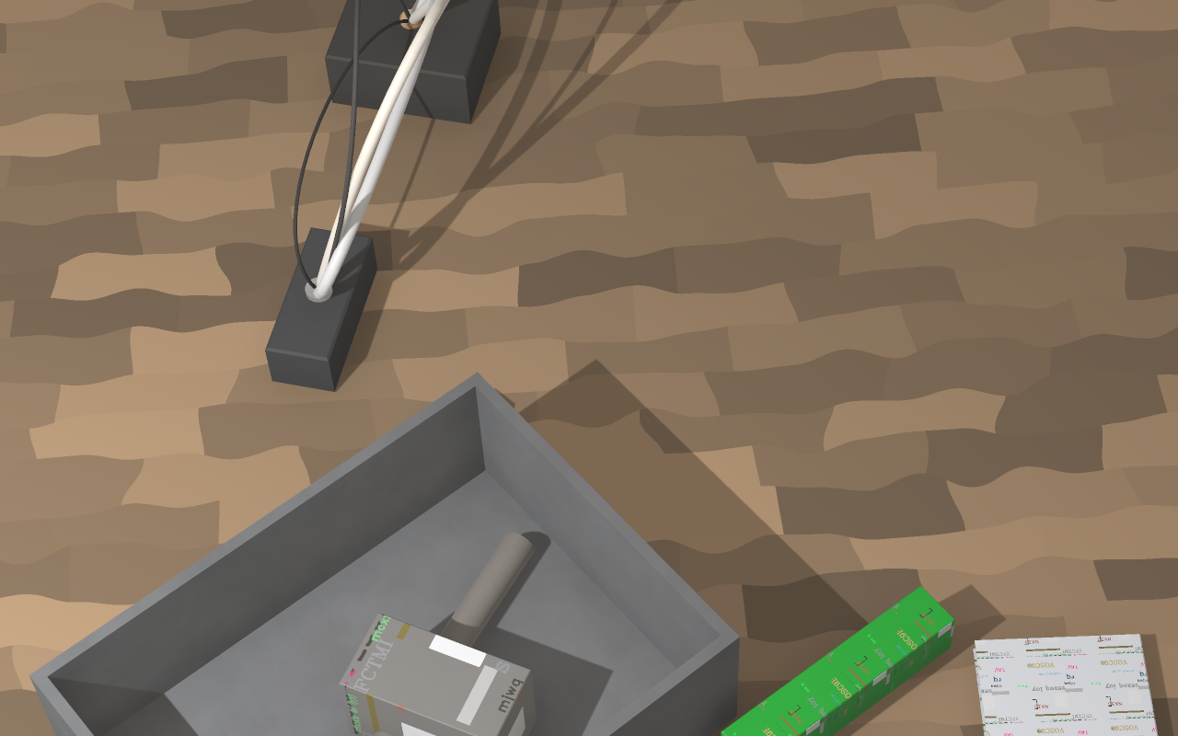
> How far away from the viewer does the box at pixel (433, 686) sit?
1.79 m.
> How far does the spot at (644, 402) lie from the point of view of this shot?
2.03 m.
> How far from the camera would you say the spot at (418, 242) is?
2.13 m.
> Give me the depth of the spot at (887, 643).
1.84 m.
